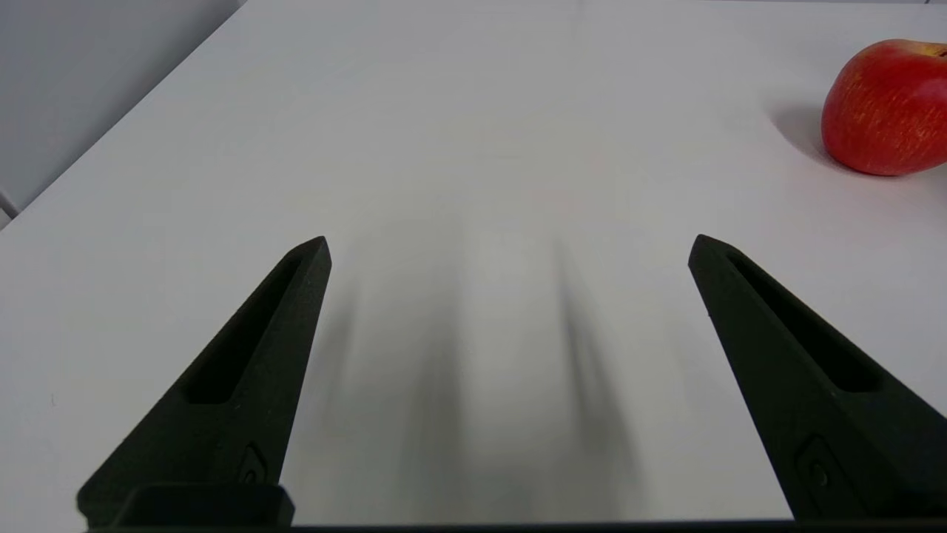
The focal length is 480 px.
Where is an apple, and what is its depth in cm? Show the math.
Location: (884, 108)
Edges: (884, 41), (884, 175)
Apparent span = 175 − 41 = 134 px
Actual span ≈ 8.3 cm
Depth = focal length × actual span / apparent span = 480 × 8.3 / 134 = 29.7 cm
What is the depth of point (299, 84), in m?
0.393
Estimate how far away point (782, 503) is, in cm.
16.8
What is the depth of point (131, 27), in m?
0.377
